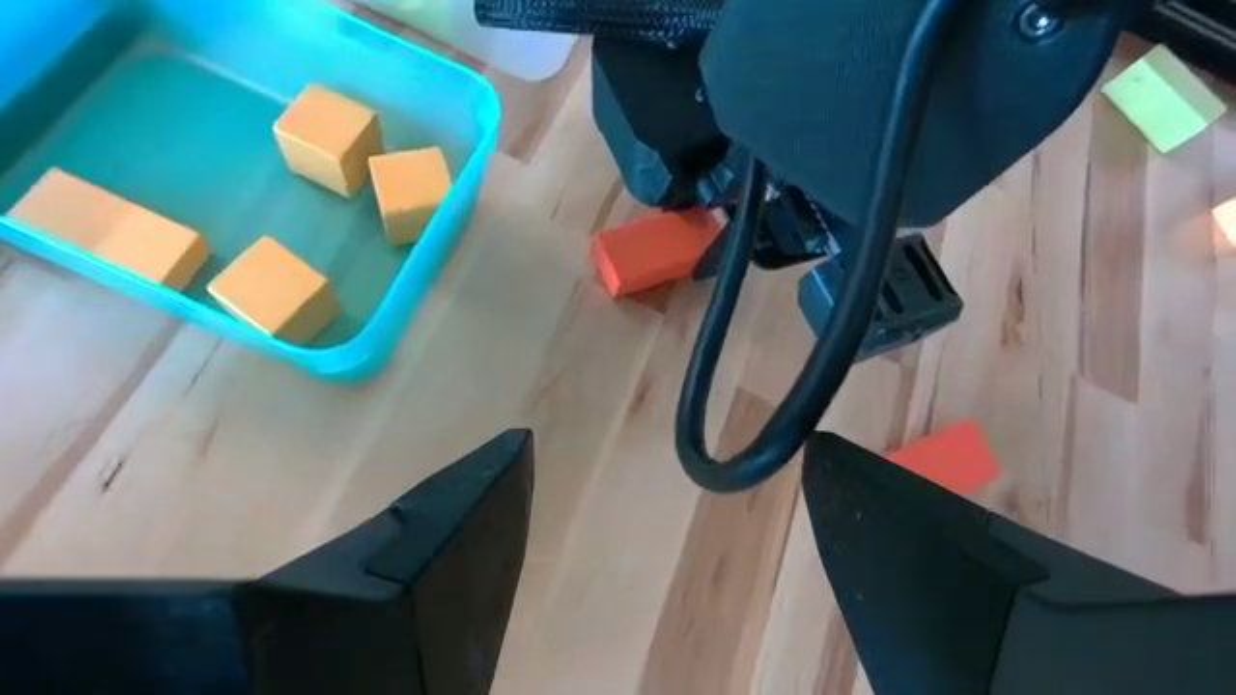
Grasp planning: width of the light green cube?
~0.060 m
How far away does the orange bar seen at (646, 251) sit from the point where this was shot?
~0.291 m
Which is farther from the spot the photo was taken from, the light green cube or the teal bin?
the light green cube
